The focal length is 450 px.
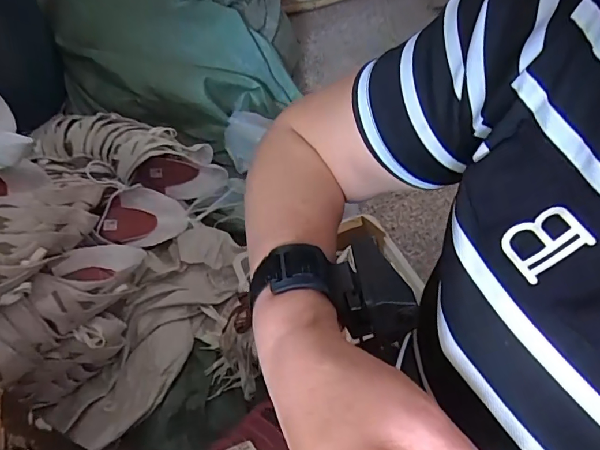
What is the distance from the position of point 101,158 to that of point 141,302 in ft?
1.35

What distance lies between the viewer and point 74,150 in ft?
3.46

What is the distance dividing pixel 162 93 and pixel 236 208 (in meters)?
0.38

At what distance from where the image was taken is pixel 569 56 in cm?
19.8

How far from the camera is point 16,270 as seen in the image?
58.3 centimetres

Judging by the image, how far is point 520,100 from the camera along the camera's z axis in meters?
0.21

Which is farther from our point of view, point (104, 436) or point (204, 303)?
point (204, 303)

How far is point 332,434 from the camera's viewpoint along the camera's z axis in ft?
0.58

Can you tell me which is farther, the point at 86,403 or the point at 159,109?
the point at 159,109

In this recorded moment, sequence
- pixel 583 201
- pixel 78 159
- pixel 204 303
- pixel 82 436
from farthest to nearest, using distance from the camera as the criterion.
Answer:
pixel 78 159 → pixel 204 303 → pixel 82 436 → pixel 583 201

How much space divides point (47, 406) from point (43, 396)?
1.8 cm

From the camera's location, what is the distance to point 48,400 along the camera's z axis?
2.378 feet

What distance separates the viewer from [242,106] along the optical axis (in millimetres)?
1226

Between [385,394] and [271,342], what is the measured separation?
0.213ft

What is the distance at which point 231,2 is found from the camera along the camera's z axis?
1.21m

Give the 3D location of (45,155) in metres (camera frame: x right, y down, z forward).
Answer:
(-0.565, -0.154, 1.004)

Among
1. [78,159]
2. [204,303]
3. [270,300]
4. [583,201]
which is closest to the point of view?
[583,201]

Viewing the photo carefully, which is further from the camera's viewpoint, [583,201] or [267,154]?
[267,154]

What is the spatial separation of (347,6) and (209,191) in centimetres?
103.3

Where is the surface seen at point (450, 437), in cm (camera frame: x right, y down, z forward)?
(5.9, 8.3, 17.7)

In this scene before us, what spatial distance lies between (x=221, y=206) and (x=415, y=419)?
88.2cm

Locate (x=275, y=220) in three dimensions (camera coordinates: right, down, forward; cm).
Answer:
(-1.6, -0.3, 28.8)

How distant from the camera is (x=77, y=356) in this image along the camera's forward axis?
2.460 feet
